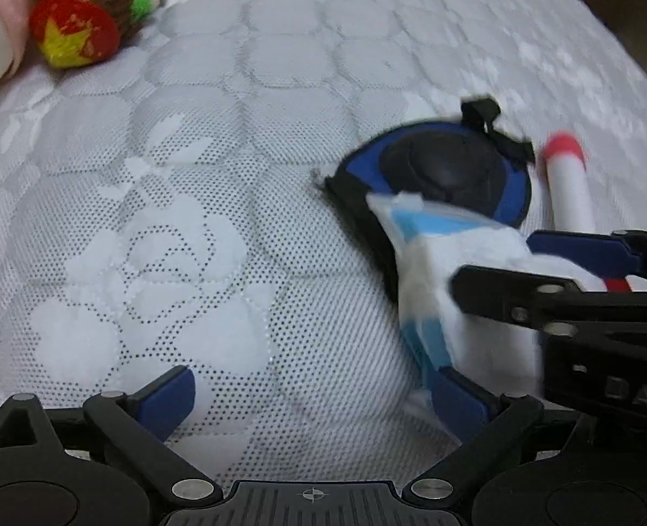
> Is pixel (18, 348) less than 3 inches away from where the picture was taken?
nope
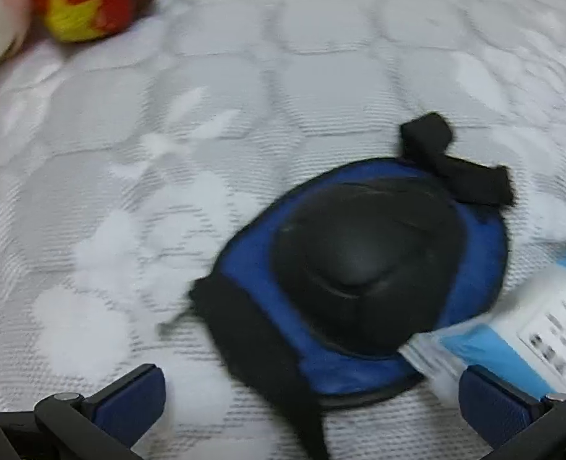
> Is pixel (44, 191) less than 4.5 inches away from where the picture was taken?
nope
